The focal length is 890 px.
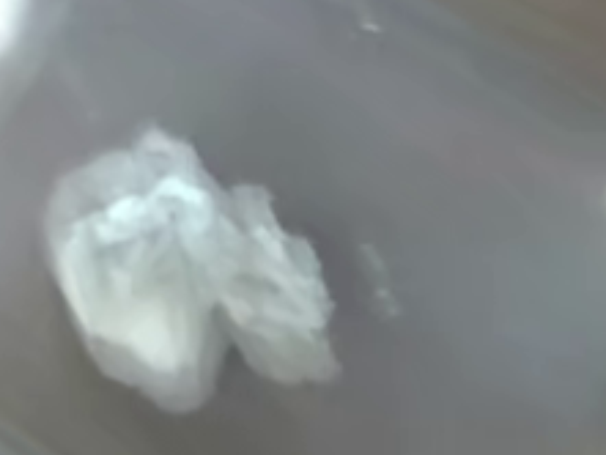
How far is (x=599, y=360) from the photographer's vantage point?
0.27m

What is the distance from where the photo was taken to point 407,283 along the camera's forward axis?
0.28 m

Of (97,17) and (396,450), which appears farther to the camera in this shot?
(97,17)

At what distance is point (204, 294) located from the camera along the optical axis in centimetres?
25.9

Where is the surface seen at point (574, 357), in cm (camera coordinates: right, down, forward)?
(8.3, 4.0, 27.2)

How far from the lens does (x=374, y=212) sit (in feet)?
0.96

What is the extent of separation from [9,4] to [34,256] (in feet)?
0.33

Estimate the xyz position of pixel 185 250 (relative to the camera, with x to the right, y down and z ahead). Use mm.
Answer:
(-34, 7, 260)

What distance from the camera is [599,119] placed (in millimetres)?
294

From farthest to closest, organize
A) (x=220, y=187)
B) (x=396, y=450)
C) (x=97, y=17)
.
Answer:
1. (x=97, y=17)
2. (x=220, y=187)
3. (x=396, y=450)

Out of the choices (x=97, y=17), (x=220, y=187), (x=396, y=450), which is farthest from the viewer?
(x=97, y=17)

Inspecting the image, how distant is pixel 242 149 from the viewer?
11.92 inches

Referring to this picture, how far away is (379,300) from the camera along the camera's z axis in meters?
0.28

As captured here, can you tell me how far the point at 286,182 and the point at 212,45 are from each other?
0.06m

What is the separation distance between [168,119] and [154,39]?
0.03m

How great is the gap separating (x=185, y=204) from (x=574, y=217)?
124 millimetres

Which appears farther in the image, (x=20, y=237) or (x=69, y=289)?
(x=20, y=237)

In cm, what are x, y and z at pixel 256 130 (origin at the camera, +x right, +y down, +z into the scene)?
(-1.6, -3.3, 30.4)

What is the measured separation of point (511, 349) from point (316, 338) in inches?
2.42

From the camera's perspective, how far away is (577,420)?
26.6 cm

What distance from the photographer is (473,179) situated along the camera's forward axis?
293mm

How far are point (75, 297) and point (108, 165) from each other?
0.164ft

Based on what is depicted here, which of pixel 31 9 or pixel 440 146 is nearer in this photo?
pixel 440 146
